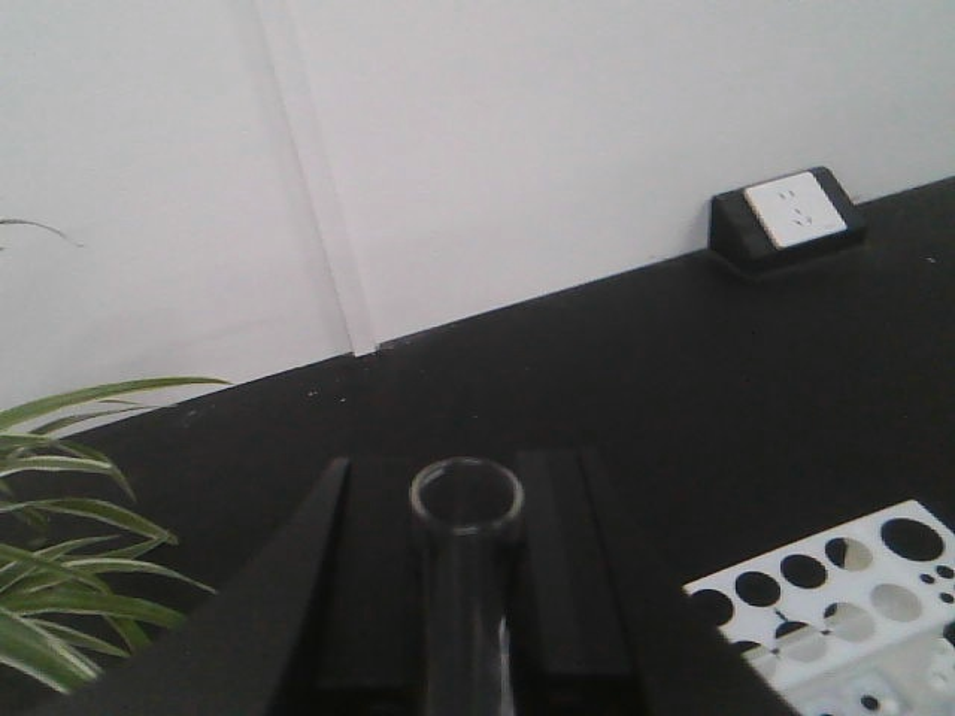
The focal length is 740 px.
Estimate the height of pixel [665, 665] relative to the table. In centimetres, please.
37.7
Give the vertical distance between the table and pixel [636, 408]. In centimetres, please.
0.0
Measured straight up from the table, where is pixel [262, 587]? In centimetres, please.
38.1
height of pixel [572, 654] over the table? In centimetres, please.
37.5
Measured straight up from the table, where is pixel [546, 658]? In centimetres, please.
37.4
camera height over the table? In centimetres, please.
44.6
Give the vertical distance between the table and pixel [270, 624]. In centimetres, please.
38.4
